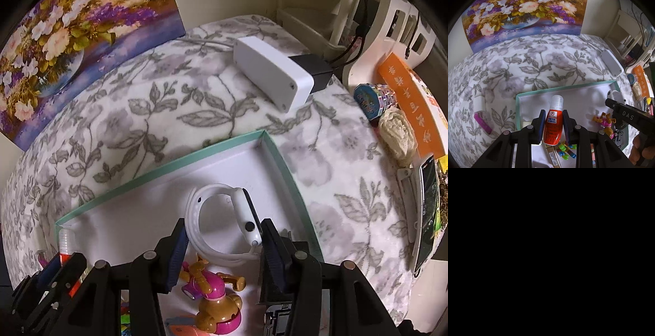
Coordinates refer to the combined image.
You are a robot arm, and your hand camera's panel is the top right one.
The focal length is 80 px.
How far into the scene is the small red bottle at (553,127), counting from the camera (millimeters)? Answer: 92 mm
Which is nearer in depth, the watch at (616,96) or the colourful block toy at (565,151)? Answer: the colourful block toy
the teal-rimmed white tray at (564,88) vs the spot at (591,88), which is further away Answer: the spot at (591,88)
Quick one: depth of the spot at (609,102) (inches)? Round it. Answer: 6 in
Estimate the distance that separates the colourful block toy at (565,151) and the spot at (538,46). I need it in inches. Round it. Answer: 13 in
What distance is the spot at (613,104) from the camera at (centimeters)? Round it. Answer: 13 cm
